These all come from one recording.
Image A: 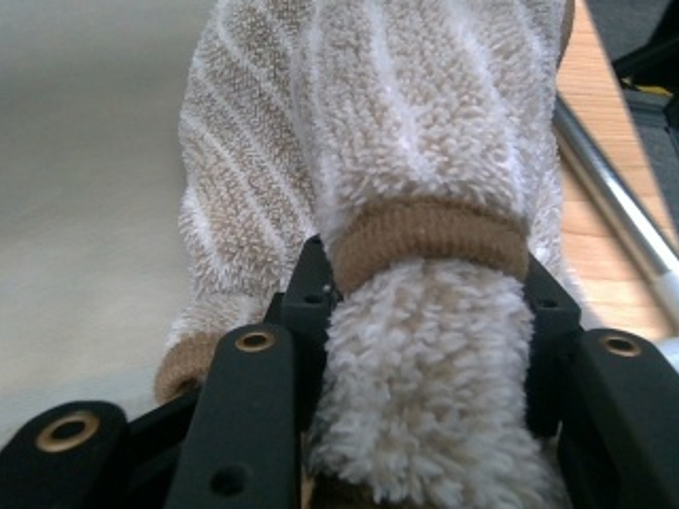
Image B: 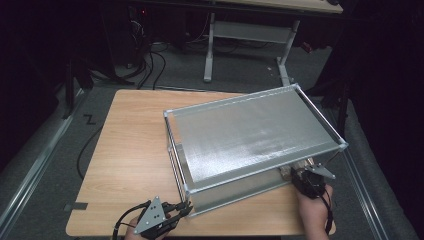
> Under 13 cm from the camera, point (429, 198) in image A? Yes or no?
Yes
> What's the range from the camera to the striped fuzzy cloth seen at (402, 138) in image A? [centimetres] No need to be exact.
8
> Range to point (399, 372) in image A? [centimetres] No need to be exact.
7
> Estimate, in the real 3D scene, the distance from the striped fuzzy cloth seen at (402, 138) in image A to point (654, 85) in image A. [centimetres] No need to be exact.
133
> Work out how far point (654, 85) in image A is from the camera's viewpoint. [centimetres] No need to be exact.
108
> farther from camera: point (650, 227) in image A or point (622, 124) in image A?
point (622, 124) in image A
